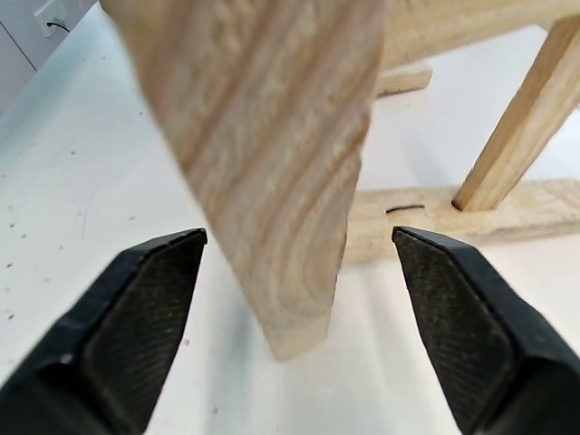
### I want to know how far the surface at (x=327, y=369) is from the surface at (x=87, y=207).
Just about 17.7 cm.

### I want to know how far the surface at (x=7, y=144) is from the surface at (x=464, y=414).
Just about 32.0 cm.

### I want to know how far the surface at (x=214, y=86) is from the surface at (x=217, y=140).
Just about 1.1 cm.

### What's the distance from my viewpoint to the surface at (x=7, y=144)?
Looks like 21.1 cm.

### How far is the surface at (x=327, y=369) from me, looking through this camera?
Close to 12.7 cm.

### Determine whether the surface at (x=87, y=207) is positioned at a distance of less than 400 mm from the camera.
Yes.

